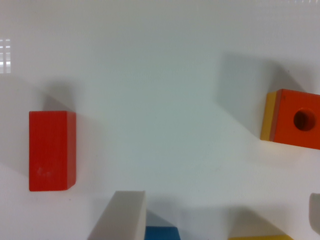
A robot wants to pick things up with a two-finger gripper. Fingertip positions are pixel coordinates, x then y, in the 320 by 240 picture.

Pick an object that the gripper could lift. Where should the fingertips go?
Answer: [[24, 149], [89, 148]]

